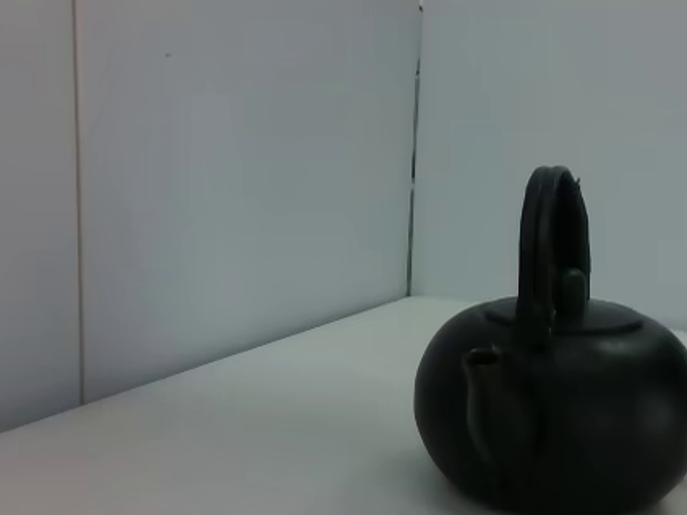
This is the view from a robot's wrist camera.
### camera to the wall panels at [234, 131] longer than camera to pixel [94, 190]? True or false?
true

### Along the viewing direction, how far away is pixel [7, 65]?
20.8 inches

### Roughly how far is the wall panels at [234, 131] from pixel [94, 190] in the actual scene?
5.3 inches

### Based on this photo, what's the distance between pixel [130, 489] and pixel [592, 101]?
21.2 inches

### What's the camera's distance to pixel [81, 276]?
23.3 inches

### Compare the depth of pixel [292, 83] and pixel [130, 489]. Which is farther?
pixel [292, 83]

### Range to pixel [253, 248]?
28.7 inches

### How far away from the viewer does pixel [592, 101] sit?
33.0 inches

